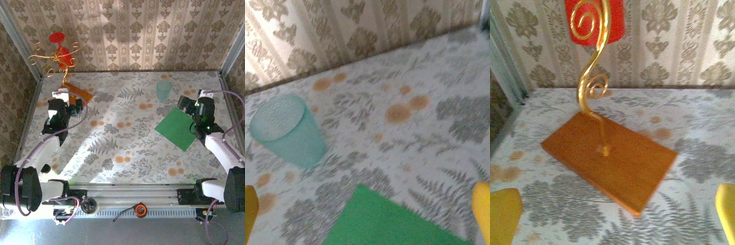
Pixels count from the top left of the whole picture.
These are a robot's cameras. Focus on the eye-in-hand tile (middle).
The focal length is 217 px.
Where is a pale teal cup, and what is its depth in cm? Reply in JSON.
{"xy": [286, 129], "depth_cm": 27.6}
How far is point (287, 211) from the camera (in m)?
0.295
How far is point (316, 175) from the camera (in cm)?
32.1
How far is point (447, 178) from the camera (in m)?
0.273
